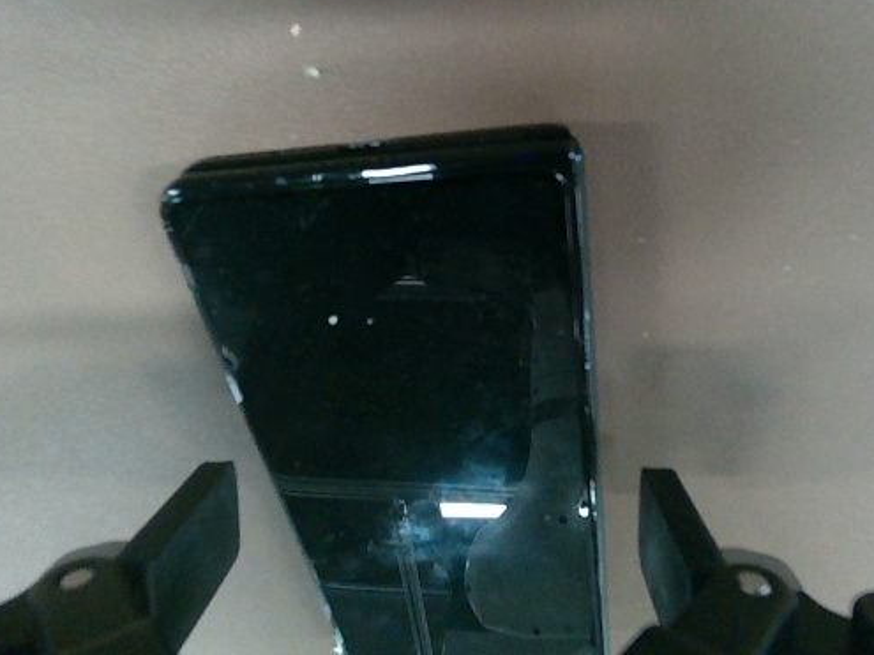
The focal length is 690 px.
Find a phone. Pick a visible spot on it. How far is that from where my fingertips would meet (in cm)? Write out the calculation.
Where the fingertips would meet: pixel (445, 482), depth: about 16.4 cm
Phone: pixel (389, 288), depth: about 12.0 cm
Forward = object depth - fingertip depth = 12.0 - 16.4 = -4.4 cm
Right of the fingertips: about -0.7 cm
Down from the fingertips: about -5.0 cm
Total distance = sqrt(forward^2 + right^2 + down^2) = sqrt((-4.4)^2 + (-0.7)^2 + (-5.0)^2) = 6.7 cm
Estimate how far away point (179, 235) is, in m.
0.116
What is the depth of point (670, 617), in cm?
12.1
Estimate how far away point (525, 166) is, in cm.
10.7
